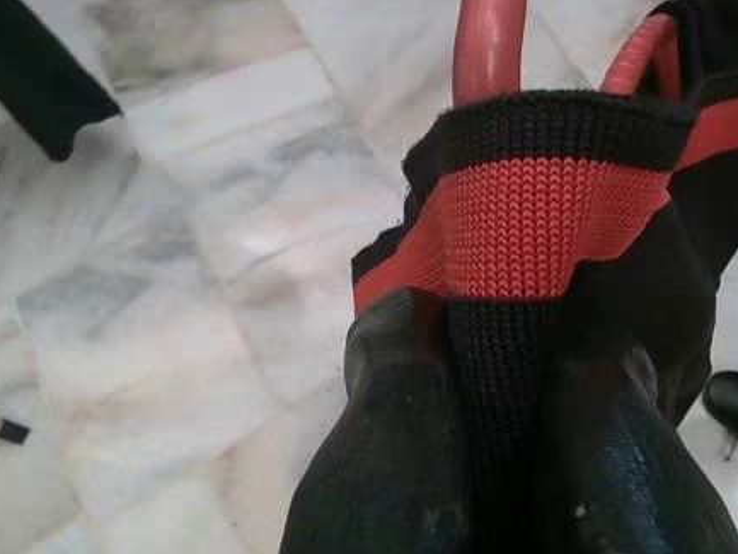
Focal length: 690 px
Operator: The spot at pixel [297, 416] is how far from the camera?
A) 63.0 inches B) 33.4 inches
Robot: B)
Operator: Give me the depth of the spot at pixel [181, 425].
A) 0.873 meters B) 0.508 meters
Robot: A)
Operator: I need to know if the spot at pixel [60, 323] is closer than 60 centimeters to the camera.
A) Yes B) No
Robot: B)
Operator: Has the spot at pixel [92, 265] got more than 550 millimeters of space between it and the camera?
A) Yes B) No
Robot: A)
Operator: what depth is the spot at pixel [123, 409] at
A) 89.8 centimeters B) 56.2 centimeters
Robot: A)
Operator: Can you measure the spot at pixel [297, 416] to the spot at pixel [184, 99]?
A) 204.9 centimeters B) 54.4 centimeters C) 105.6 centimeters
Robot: B)
